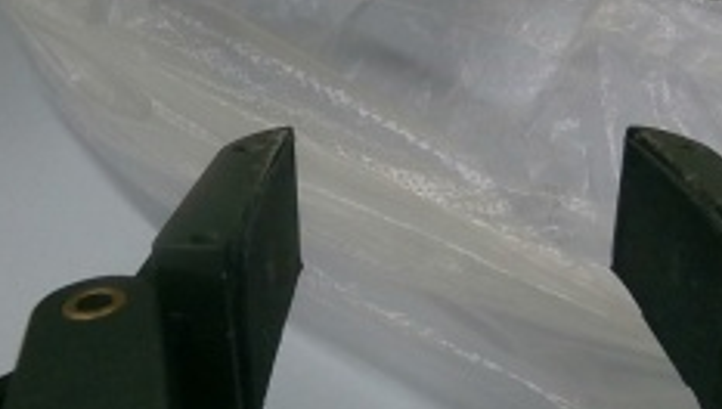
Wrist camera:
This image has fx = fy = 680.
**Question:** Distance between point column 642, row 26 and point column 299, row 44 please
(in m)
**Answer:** about 0.100 m

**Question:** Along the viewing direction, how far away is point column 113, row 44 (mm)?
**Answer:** about 235 mm

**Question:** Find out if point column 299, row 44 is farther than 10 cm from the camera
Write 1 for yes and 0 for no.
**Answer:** 1

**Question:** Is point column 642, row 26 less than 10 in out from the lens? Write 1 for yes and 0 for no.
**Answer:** 1

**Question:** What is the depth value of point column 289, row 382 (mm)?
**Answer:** about 164 mm

